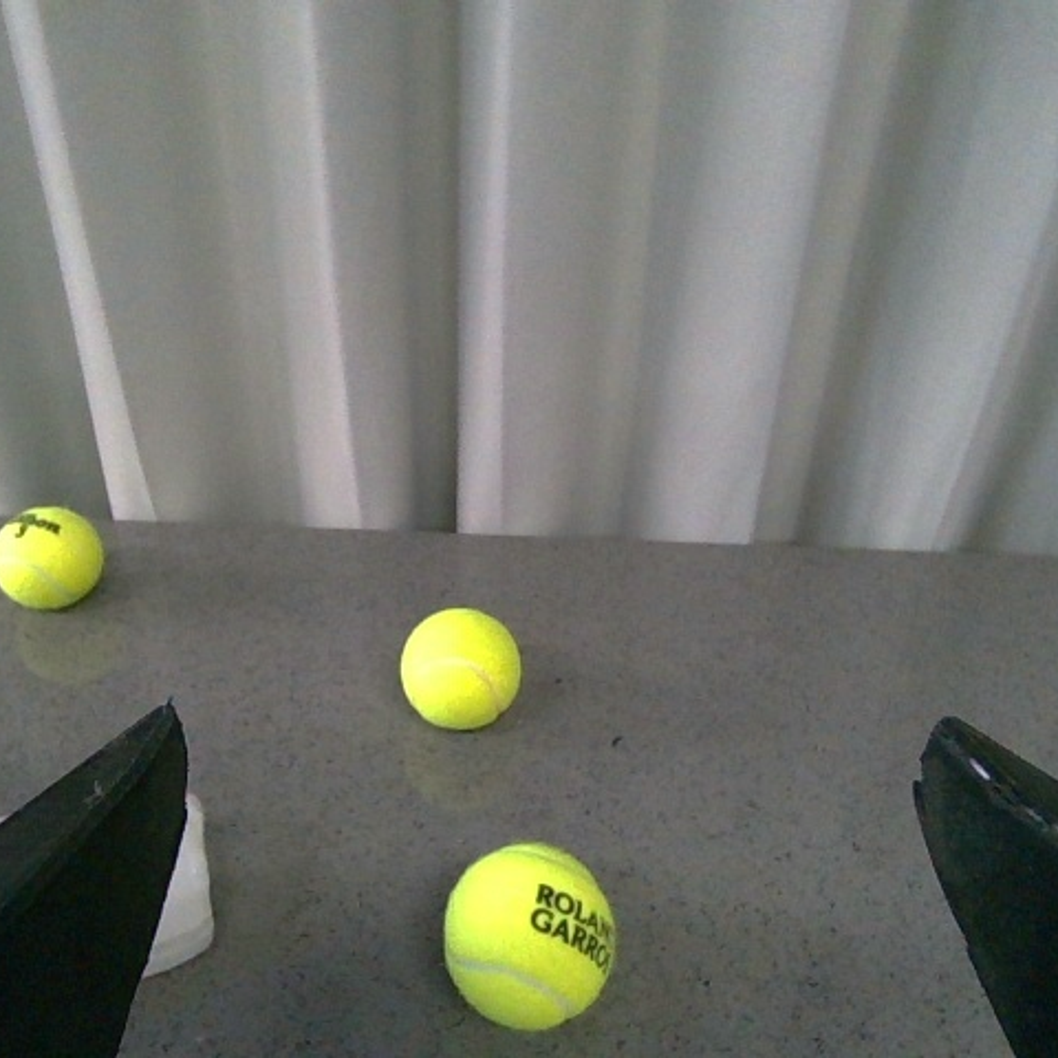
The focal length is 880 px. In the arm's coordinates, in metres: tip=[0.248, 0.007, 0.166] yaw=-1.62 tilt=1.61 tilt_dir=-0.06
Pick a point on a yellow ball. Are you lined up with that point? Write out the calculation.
Yellow ball: at (532, 935)
Going straight down, the gripper lands: below the picture
Error right in the picture: about 0.010 m
Error up in the picture: about 0.134 m
Picture right, in the arm's axes = (cos(yaw), sin(yaw)) = (cos(-1.62), sin(-1.62)) = (-0.049, -0.999)
Picture up, in the arm's axes = (-sin(yaw), cos(yaw)) = (0.999, -0.049)
Move = error right * picture right + error up * picture up = 0.010 * (-0.049, -0.999) + 0.134 * (0.999, -0.049) = (0.133, -0.017) m
New position = tip + move = (0.248, 0.007) + (0.133, -0.017) = (0.381, -0.010) m
Length of the move = sqrt(0.133^2 + (-0.017)^2) = 0.134 m
Lined up (within 0.02 m)? 0.134 >= 0.02, so no
